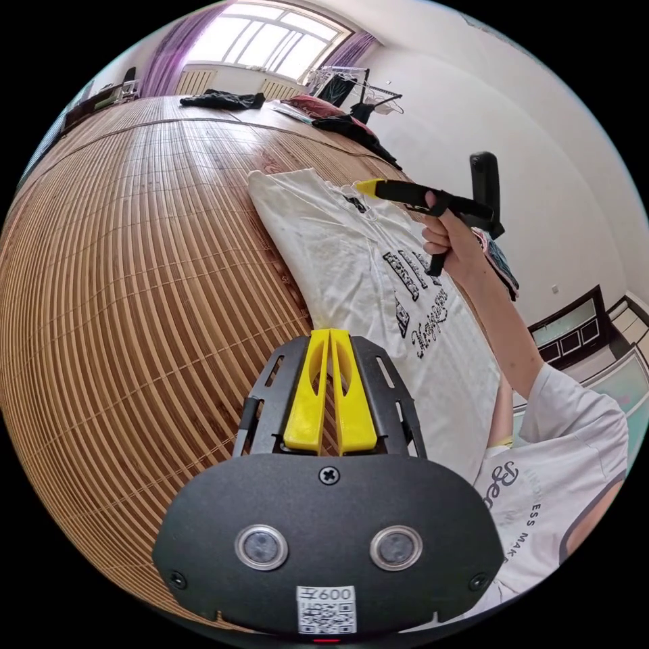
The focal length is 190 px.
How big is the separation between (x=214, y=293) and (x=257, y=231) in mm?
173

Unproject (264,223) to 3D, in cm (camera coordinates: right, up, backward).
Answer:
(-13.3, 23.0, -35.4)

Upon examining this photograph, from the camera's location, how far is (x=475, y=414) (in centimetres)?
54.9

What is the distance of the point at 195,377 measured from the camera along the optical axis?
204 millimetres

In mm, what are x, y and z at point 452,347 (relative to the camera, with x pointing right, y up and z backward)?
(452, -56, -602)

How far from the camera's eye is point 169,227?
0.238m

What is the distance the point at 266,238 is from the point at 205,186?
21.2cm

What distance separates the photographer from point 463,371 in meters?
0.588

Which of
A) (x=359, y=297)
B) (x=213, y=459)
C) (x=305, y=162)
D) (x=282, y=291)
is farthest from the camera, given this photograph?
(x=305, y=162)

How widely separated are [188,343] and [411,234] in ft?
3.211

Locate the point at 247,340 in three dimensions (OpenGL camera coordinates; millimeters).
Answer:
(-116, -11, -262)

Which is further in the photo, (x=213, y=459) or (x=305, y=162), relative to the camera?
(x=305, y=162)

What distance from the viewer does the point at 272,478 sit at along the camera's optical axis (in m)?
0.045

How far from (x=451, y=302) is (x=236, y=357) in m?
0.914

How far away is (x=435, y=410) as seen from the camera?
42.0cm

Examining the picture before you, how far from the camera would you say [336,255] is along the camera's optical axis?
0.421 metres

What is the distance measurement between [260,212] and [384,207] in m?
0.684

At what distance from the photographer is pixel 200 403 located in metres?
0.197

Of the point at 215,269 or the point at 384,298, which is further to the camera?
the point at 384,298

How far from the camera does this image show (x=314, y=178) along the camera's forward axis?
1.661ft

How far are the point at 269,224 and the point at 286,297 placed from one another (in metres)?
0.174

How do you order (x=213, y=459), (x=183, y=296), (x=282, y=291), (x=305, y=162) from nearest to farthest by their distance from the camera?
(x=213, y=459), (x=183, y=296), (x=282, y=291), (x=305, y=162)

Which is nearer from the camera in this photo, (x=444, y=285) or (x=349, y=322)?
(x=349, y=322)
